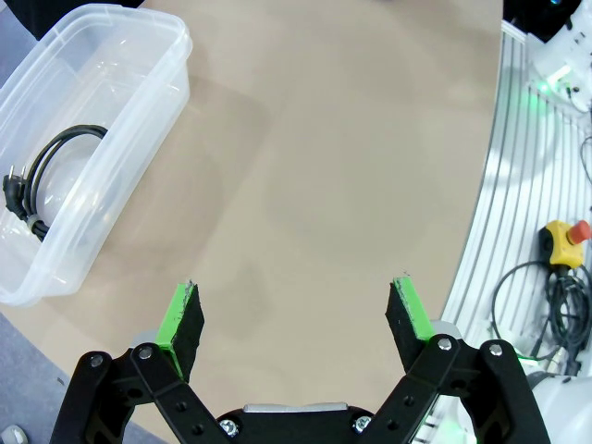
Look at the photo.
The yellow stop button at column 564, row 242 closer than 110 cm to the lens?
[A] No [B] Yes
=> [B] Yes
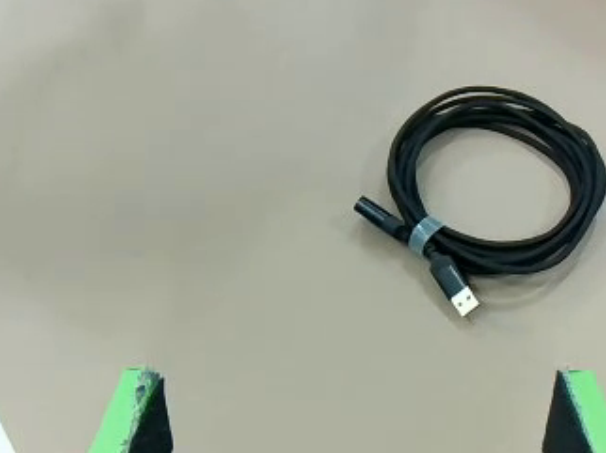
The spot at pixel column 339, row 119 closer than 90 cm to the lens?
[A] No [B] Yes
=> [B] Yes
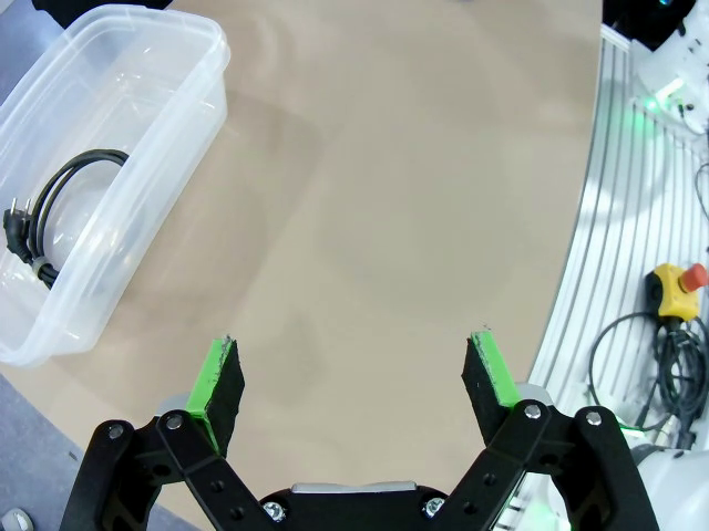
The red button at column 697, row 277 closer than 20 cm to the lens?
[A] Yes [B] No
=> [B] No
